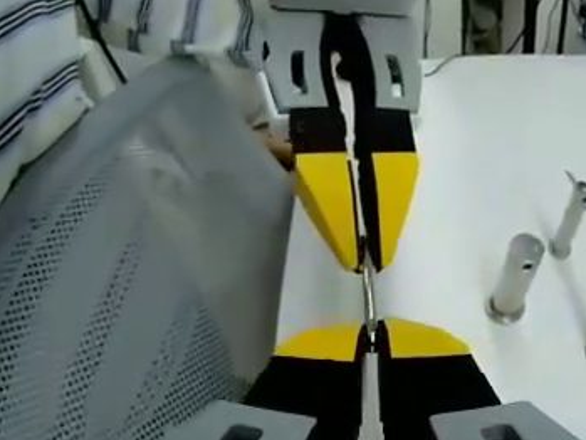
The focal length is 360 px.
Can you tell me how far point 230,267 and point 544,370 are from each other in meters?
0.224

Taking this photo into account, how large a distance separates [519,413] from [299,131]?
0.123 metres

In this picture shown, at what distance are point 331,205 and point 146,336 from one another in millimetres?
149

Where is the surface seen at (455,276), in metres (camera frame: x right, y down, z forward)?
(0.110, 0.042, 0.226)

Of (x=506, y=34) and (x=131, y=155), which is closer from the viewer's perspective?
(x=131, y=155)

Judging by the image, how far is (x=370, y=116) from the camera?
146 mm

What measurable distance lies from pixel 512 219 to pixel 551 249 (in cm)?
4.3

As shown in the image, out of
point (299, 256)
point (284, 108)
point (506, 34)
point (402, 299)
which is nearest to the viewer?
point (284, 108)

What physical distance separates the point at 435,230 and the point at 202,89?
0.726ft

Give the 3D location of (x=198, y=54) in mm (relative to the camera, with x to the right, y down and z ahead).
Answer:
(-83, -131, 263)

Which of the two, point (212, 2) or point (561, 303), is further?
point (212, 2)

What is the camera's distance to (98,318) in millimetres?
182

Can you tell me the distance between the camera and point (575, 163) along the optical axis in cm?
26.2

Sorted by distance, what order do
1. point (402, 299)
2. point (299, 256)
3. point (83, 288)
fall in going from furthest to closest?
point (299, 256)
point (402, 299)
point (83, 288)

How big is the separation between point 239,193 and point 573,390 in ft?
0.918

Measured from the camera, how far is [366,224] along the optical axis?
136 mm

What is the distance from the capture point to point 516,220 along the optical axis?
241 mm

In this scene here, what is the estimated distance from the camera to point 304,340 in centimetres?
9.5

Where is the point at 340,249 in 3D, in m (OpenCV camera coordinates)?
(0.017, 0.011, 0.133)

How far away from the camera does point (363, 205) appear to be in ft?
0.467

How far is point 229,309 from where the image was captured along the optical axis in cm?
24.8

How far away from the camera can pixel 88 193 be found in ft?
0.642

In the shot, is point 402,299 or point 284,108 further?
point 402,299
